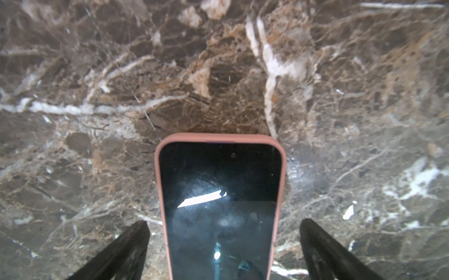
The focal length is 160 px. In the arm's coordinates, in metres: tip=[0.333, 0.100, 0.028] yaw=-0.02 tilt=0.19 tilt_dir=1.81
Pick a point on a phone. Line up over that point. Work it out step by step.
Phone: at (220, 206)
Going straight down, the gripper lands at: (223, 218)
Gap right in the image ≈ -0.002 m
Gap up in the image ≈ 0.009 m
Image right, in the arm's axes = (cos(yaw), sin(yaw)) = (cos(-0.02), sin(-0.02)) = (1.000, -0.020)
Image up, in the arm's axes = (-sin(yaw), cos(yaw)) = (0.020, 1.000)
Move = gap right × image right + gap up × image up = -0.002 × (1.000, -0.020) + 0.009 × (0.020, 1.000) = (-0.002, 0.009) m
Target = tip + move = (0.333, 0.100) + (-0.002, 0.009) = (0.331, 0.109) m
Length of the move = √((-0.002)² + 0.009²) = 0.009 m
Lined up already (within 0.02 m)? 0.009 < 0.02, so yes
